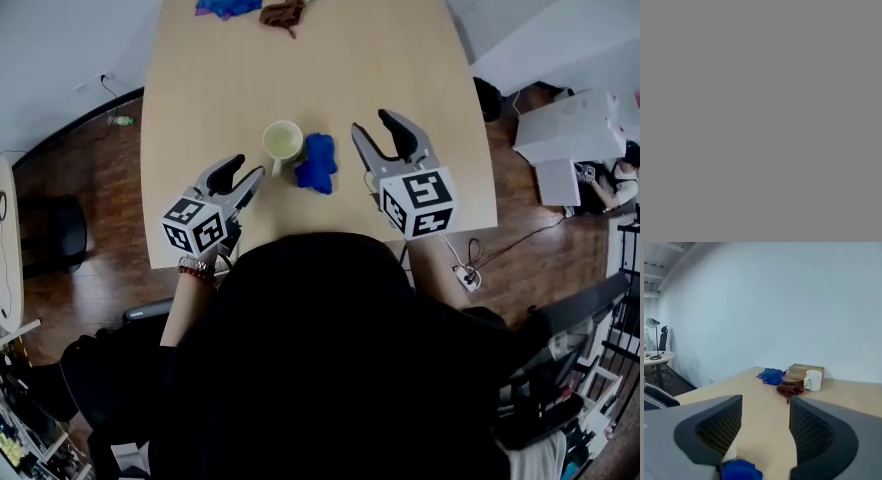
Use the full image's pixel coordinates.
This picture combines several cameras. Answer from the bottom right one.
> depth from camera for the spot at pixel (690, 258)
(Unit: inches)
approx. 58 inches
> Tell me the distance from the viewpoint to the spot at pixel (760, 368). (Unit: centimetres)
approx. 103 centimetres
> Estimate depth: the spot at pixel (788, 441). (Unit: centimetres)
approx. 32 centimetres
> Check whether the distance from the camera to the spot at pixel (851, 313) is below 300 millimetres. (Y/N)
N
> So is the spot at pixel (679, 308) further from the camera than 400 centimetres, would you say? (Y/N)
N
